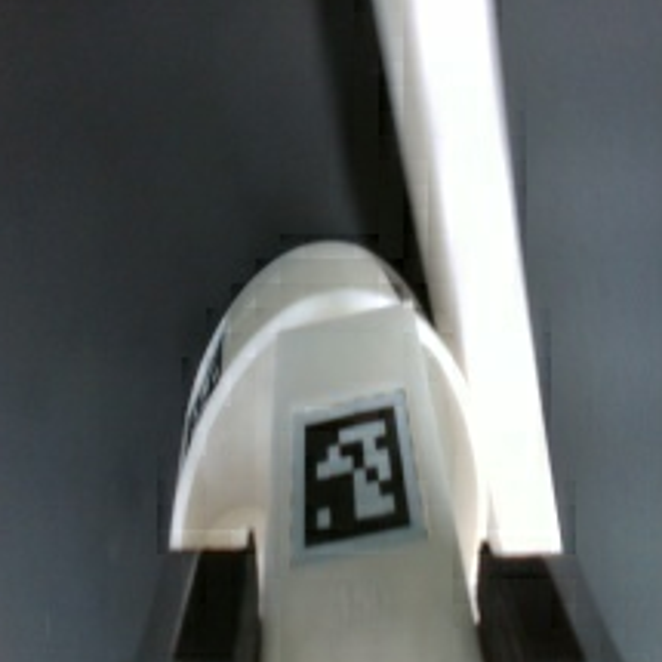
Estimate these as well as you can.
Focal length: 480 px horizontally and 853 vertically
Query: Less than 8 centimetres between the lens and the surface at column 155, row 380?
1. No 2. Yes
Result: 1.
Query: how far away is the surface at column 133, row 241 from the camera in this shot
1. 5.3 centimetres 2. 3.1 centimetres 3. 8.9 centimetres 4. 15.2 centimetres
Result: 4.
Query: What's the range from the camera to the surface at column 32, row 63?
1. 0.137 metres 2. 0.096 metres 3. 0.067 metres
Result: 1.
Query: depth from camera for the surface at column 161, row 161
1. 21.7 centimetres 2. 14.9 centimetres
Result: 2.
